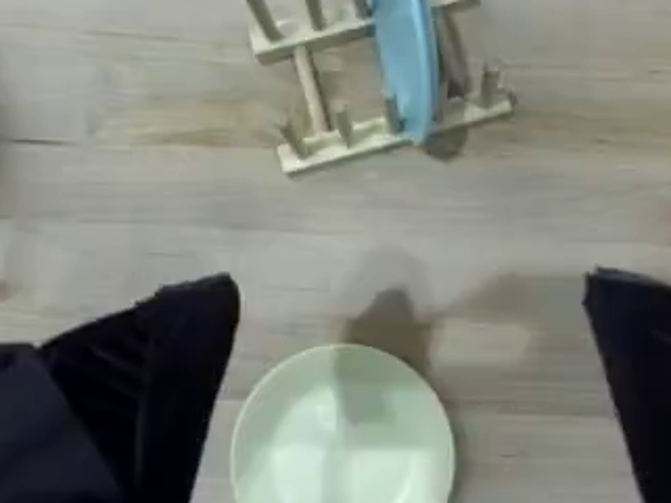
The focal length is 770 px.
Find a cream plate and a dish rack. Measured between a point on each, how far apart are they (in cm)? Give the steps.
Cream plate: at (345, 443), depth ≈ 39.3 cm
Dish rack: at (364, 49), depth ≈ 42.7 cm
Difference in the image plane ≈ 21.2 cm
Depth difference = 42.7 - 39.3 = 3.4 cm
Total distance = sqrt(difference in the image plane^2 + depth difference^2) = sqrt(21.2^2 + 3.4^2) = 21.5 cm
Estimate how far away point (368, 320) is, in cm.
40.6
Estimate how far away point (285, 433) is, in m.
0.395
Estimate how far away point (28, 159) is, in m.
0.427
